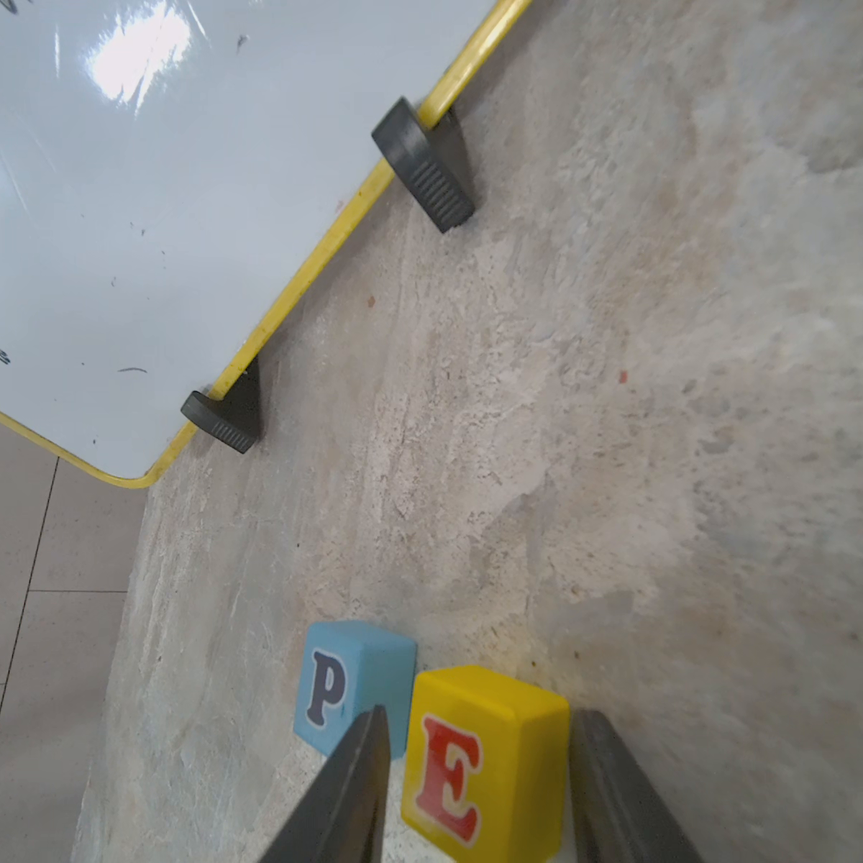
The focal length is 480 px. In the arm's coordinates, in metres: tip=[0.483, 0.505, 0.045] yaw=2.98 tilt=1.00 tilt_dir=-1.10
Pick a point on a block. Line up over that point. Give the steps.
Block: at (487, 726)
Going straight down, the gripper lands at: (480, 733)
Error right in the image ≈ 0.006 m
Error up in the image ≈ 0.003 m
Image right, in the arm's axes = (cos(yaw), sin(yaw)) = (cos(2.98), sin(2.98)) = (-0.987, 0.161)
Image up, in the arm's axes = (-sin(yaw), cos(yaw)) = (-0.161, -0.987)
Move = error right · image right + error up · image up = 0.006 · (-0.987, 0.161) + 0.003 · (-0.161, -0.987) = (-0.006, -0.002) m
Target = tip + move = (0.483, 0.505) + (-0.006, -0.002) = (0.477, 0.503) m
Length of the move = √((-0.006)² + (-0.002)²) = 0.006 m
Lined up before the move (within 0.02 m)? 0.006 < 0.02, so yes
